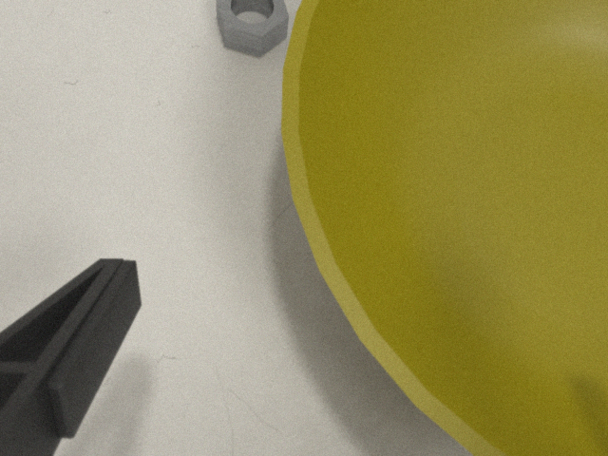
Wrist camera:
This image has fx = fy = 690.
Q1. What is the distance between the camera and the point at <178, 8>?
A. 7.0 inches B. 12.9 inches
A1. A. 7.0 inches

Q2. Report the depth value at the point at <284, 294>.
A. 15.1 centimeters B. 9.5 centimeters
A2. A. 15.1 centimeters

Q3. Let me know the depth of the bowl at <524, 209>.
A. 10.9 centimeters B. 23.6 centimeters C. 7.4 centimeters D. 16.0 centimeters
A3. D. 16.0 centimeters

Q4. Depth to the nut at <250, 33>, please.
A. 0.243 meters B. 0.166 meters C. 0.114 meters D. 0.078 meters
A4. B. 0.166 meters

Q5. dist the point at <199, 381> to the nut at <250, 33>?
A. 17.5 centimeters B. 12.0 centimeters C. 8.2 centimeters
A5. C. 8.2 centimeters

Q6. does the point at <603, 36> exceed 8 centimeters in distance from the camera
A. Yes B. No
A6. A. Yes

